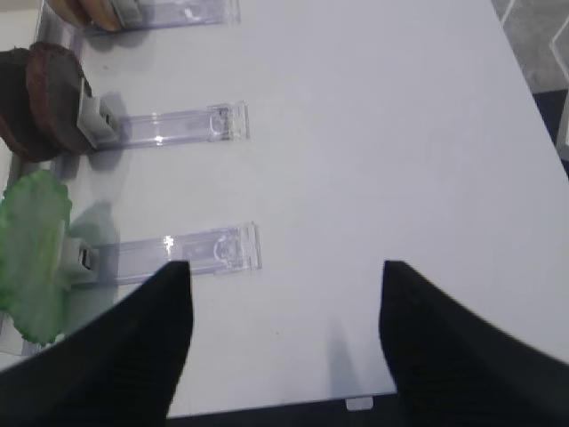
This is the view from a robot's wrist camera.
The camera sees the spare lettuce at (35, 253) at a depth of 28 centimeters.
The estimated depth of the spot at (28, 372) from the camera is 7 centimeters.
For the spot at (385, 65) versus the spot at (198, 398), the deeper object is the spot at (385, 65).
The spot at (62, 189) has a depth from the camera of 33 centimeters.
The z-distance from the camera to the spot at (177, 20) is 47 centimeters.
